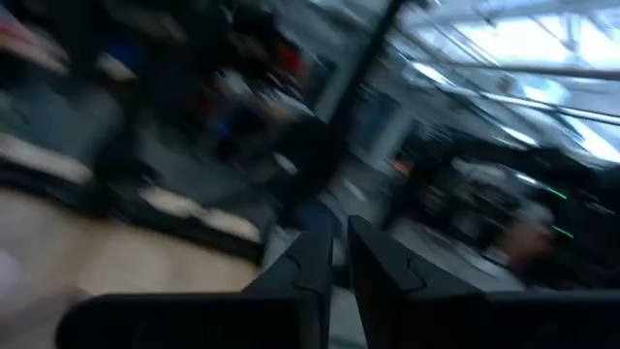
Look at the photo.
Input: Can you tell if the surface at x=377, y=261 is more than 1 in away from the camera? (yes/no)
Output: Yes
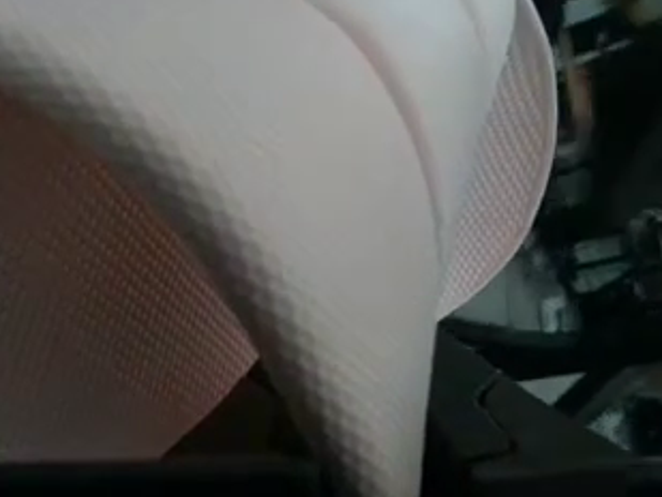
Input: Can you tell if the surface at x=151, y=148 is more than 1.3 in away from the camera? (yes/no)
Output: Yes
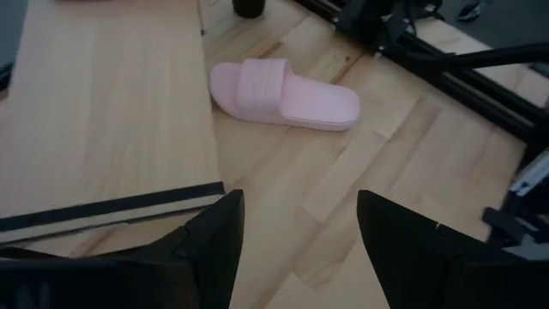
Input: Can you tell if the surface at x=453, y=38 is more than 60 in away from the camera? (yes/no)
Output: No
